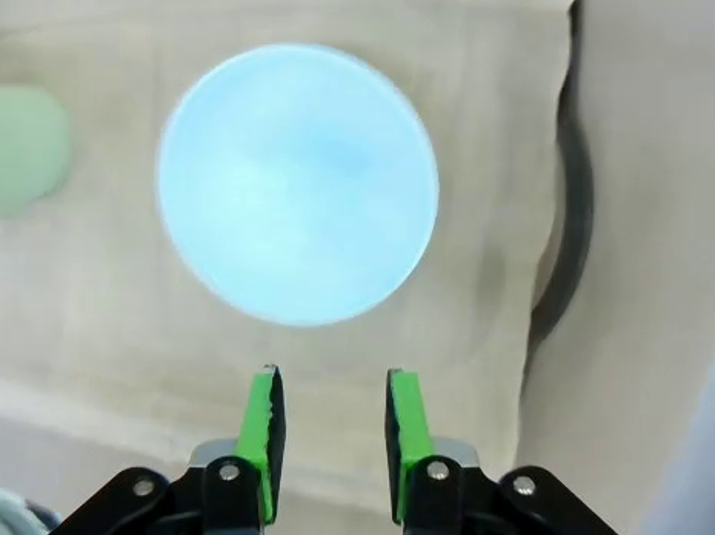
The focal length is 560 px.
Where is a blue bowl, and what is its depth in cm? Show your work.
Location: (297, 180)
Opposite edges: (157, 185), (438, 185)
Size in the image = 438 - 157 = 281 px
Physical size ≈ 11.5 cm
Depth = focal length × physical size / size in the image = 560 × 11.5 / 281 = 22.9 cm
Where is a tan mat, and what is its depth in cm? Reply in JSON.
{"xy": [506, 9], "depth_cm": 22.0}
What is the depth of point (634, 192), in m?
0.241
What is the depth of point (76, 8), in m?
0.261
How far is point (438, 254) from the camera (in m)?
0.266
